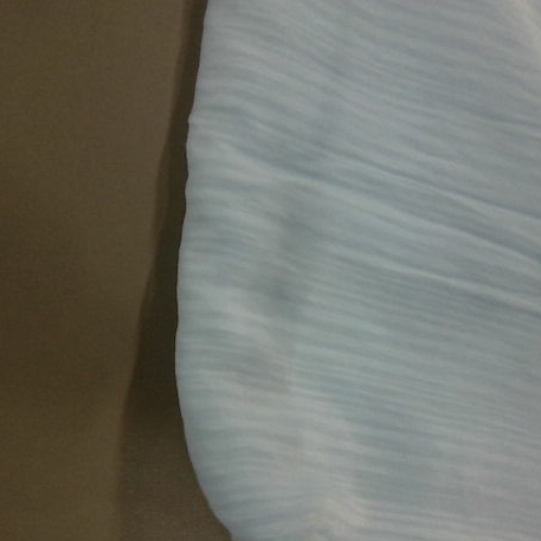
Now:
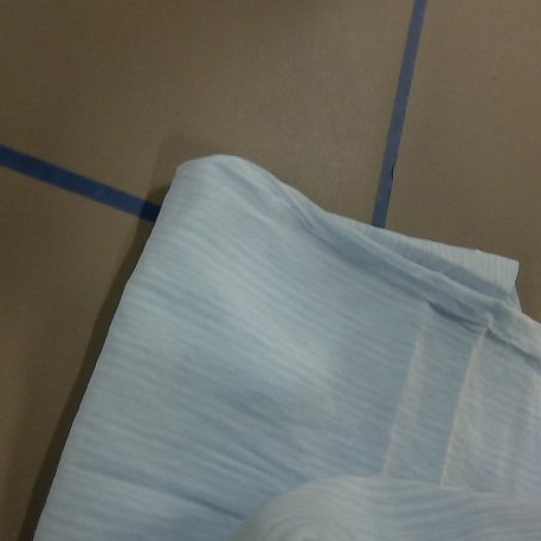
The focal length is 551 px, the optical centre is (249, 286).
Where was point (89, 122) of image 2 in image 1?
out of view
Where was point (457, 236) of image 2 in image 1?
out of view
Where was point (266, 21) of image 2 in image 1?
out of view
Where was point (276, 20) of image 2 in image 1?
out of view
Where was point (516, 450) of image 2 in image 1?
out of view
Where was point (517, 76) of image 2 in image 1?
out of view
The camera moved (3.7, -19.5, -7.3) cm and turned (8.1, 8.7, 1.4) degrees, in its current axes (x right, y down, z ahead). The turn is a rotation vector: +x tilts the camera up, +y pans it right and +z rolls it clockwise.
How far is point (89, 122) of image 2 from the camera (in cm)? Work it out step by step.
Same point in image 1: out of view, so can't triangulate
Depth by eye ≈ 28.0 cm
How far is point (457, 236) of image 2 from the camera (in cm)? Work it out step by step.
Same point in image 1: out of view, so can't triangulate
Depth by eye ≈ 36.3 cm
